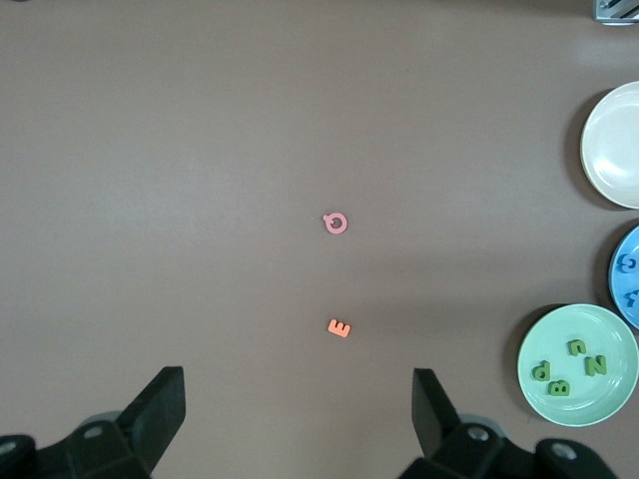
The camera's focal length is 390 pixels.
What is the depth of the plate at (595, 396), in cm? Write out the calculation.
True span ≈ 20.0 cm
Edge pixels: (578, 304), (578, 426)
Span in the image = 426 - 304 = 122 px
Depth = focal length · true span / span in the image = 390 · 20.0 / 122 = 63.9 cm
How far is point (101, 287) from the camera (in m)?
0.604
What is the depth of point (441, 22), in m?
0.606
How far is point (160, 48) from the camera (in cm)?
59.1
